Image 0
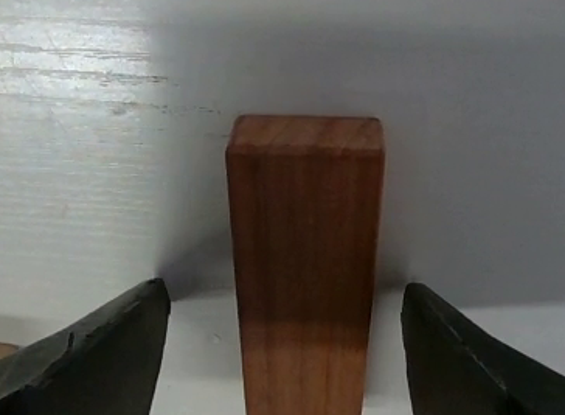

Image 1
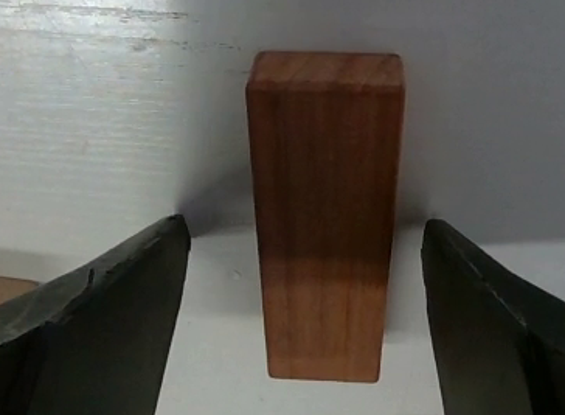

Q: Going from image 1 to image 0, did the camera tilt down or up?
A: up
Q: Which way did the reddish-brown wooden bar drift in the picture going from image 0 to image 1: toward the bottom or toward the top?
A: toward the top
